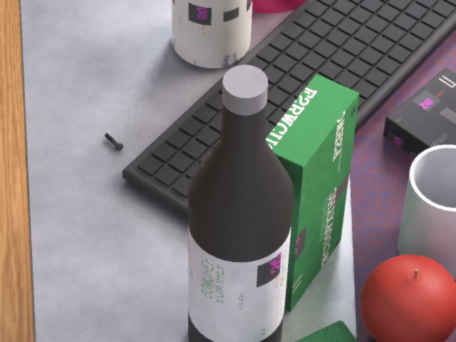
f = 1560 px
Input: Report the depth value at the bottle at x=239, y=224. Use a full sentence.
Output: The bottle at x=239, y=224 is at a depth of 109.4 centimetres.
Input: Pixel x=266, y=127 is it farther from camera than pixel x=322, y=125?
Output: yep
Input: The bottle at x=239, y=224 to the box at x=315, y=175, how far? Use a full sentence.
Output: The real-world distance between the bottle at x=239, y=224 and the box at x=315, y=175 is approximately 10.4 centimetres.
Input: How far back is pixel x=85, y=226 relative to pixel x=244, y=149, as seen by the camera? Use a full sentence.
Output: Pixel x=85, y=226 is more remote from the camera than pixel x=244, y=149 by 26.9 centimetres.
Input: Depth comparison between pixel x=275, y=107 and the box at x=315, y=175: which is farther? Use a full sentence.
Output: Of pixel x=275, y=107 and the box at x=315, y=175, the one sitting further away is pixel x=275, y=107.
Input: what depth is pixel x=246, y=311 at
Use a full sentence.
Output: The estimated depth of pixel x=246, y=311 from the camera is 117.4 centimetres.
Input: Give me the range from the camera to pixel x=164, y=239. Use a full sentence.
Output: Pixel x=164, y=239 appears at a camera distance of 132.4 centimetres.
